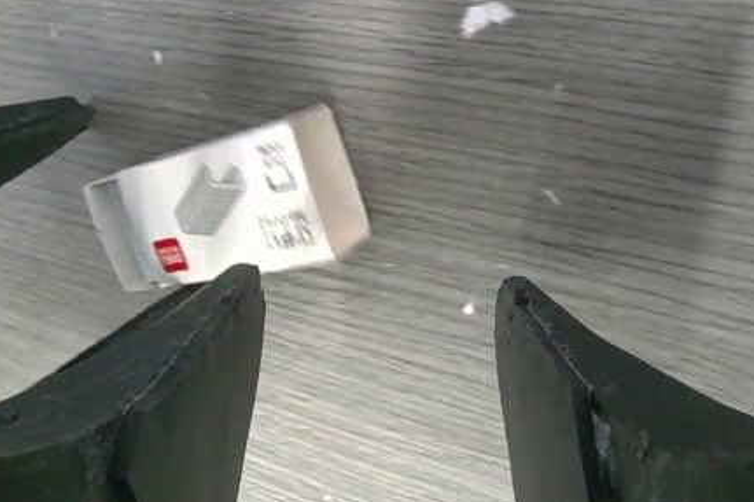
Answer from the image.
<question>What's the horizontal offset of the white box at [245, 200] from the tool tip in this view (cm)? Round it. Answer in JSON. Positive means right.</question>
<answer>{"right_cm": -3}</answer>
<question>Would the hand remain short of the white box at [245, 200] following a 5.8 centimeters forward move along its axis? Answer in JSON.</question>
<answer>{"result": false}</answer>
